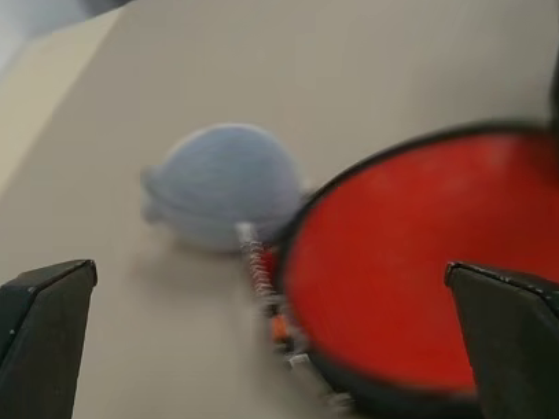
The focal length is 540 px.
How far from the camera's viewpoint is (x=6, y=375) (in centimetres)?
6.0

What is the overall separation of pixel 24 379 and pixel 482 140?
266 mm

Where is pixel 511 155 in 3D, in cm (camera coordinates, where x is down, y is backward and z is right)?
(-2.6, -27.8, 11.3)

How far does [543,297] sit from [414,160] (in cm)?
22.0

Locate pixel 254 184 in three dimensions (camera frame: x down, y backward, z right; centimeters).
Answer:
(-1.3, -28.5, -1.3)

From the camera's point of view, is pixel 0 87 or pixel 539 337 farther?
pixel 0 87

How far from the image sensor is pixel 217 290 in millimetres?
289

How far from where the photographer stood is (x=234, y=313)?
27.4 centimetres

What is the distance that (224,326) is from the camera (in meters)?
0.270

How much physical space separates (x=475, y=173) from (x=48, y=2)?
2.608 ft

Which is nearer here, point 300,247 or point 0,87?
point 300,247

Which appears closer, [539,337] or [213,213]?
[539,337]

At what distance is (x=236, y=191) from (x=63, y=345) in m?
0.206

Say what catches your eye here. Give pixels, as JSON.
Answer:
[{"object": "thin chain", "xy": [261, 278]}]

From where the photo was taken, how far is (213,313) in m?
0.279

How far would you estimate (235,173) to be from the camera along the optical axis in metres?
0.282

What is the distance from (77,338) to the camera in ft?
0.290

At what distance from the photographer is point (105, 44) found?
665mm
